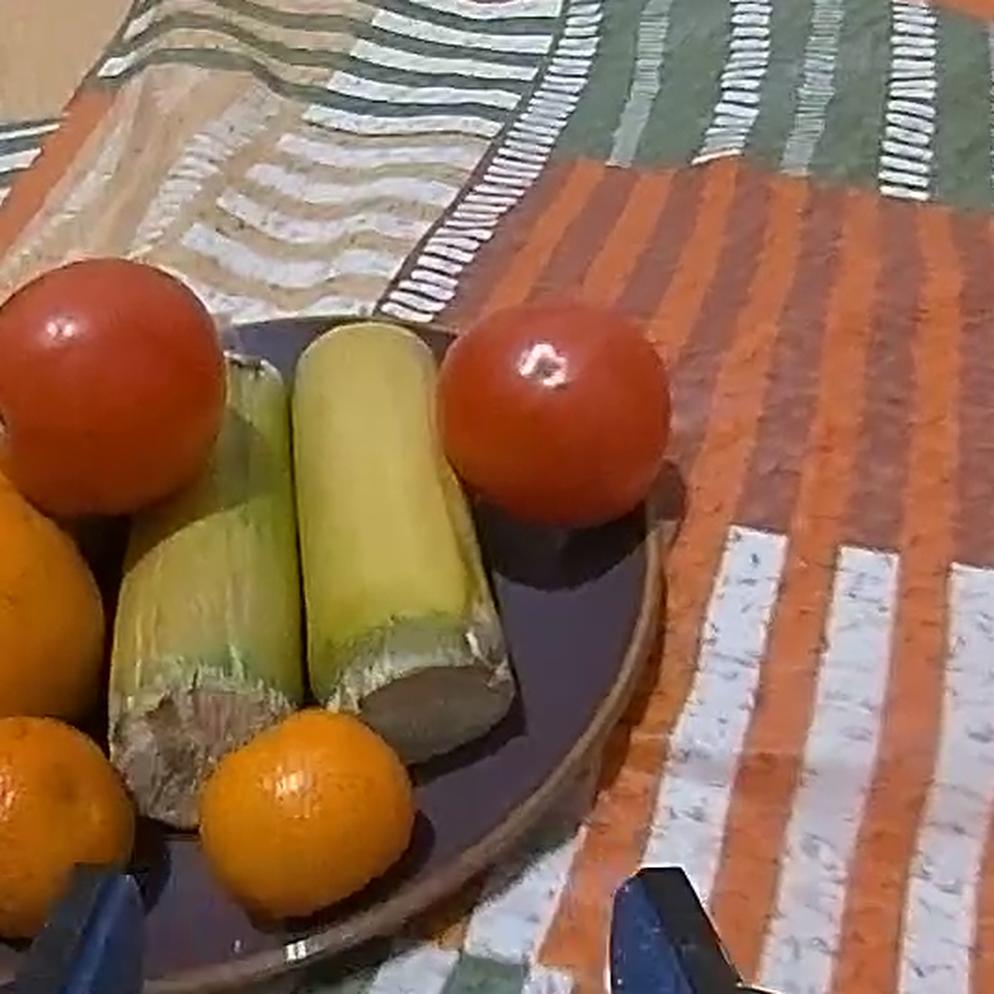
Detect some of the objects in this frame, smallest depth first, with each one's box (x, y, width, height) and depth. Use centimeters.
orange fruit: [197, 709, 218, 212], 16.9 cm
corn cob: [294, 322, 220, 441], 18.9 cm
corn cob: [108, 357, 195, 471], 19.7 cm
red tomato: [437, 302, 233, 227], 20.7 cm

